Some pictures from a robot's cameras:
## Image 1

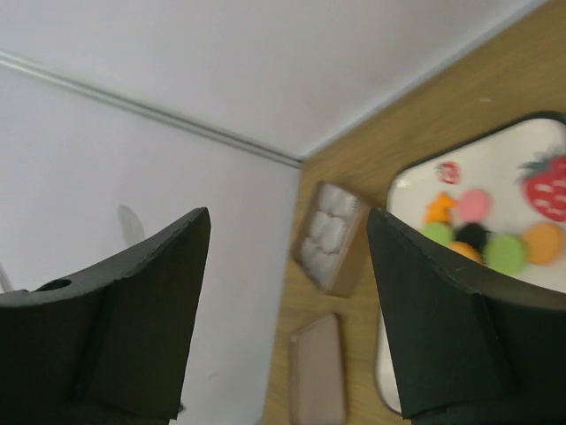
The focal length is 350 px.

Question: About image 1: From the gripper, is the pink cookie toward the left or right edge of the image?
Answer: right

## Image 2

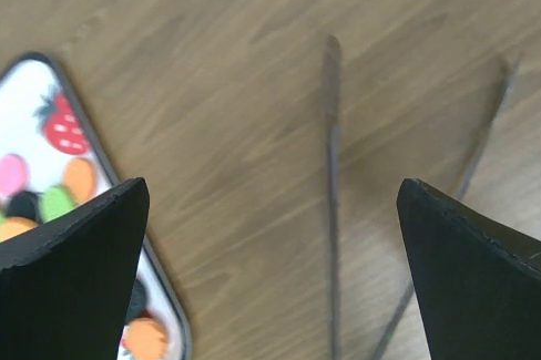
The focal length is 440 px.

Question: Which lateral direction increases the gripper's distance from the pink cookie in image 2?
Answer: right

